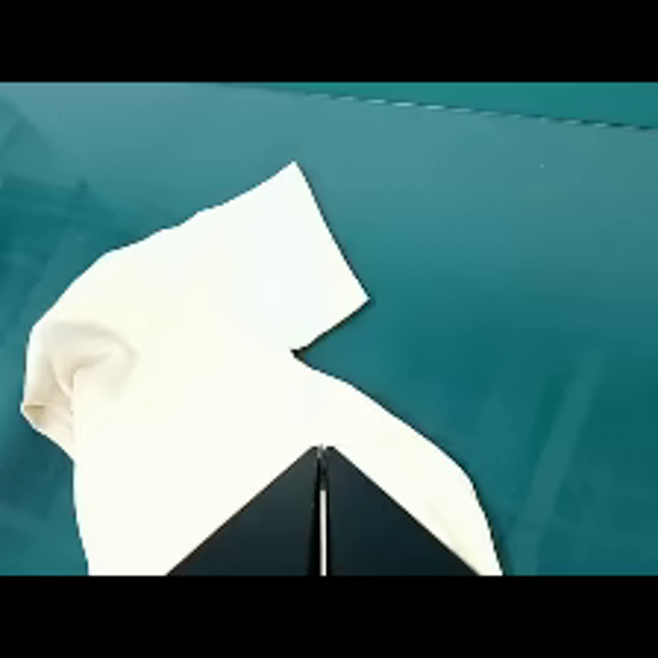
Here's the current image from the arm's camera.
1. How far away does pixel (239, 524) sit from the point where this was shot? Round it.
12 centimetres
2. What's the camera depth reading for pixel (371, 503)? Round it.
13 centimetres
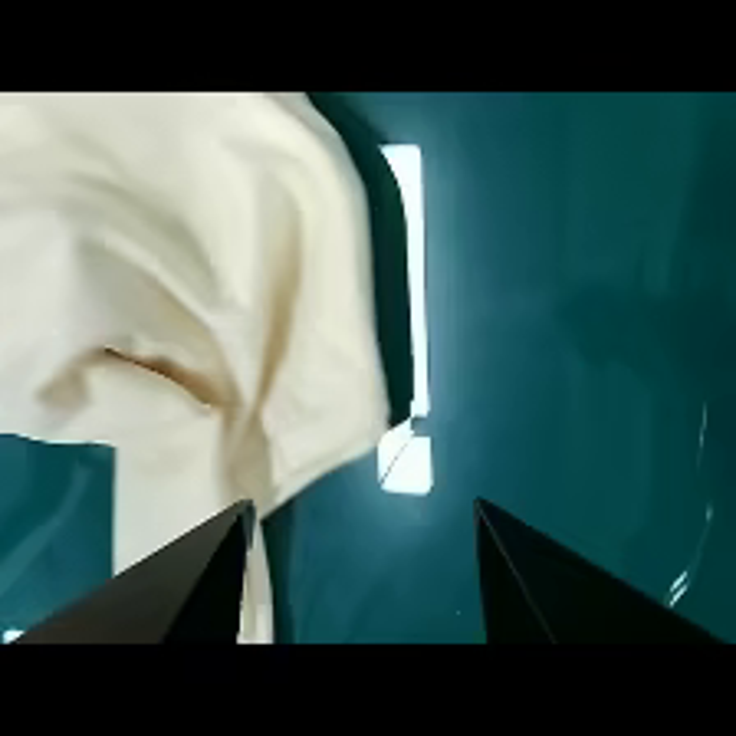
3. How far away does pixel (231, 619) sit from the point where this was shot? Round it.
15 centimetres
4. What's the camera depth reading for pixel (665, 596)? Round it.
31 centimetres
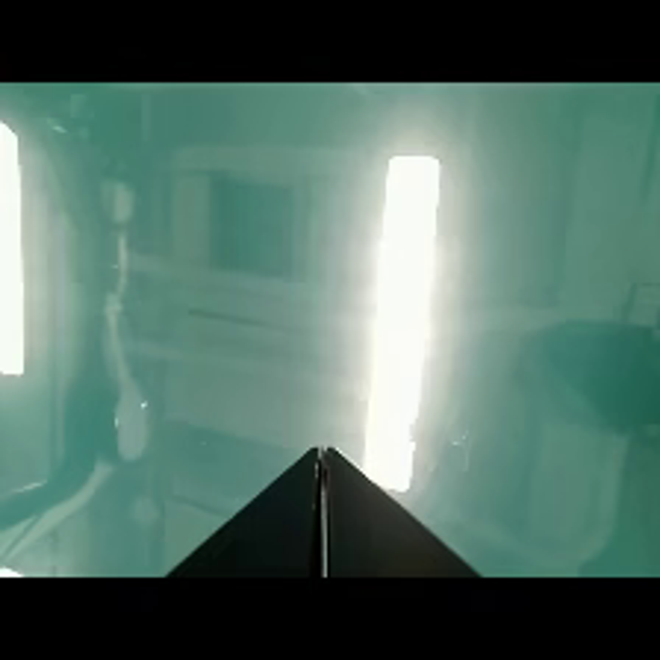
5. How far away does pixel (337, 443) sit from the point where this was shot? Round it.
28 centimetres
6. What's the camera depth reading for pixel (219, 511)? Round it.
32 centimetres
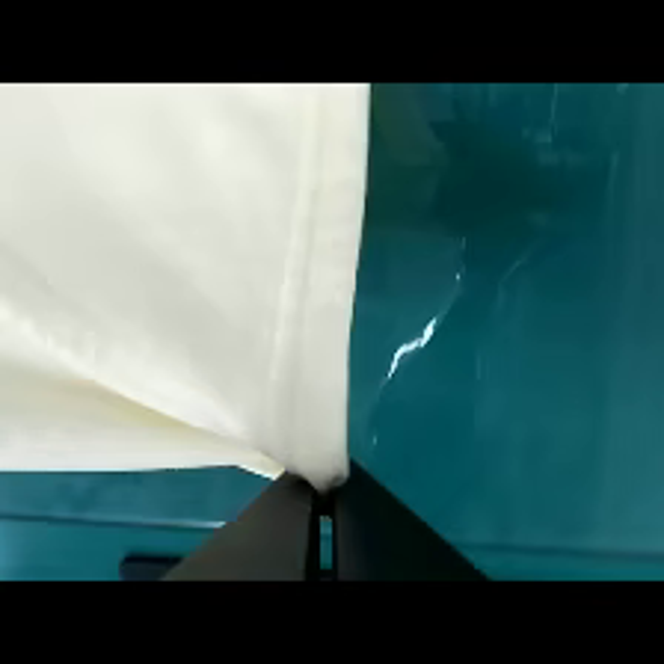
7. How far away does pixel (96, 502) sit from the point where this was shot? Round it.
34 centimetres
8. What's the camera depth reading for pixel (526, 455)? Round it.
28 centimetres
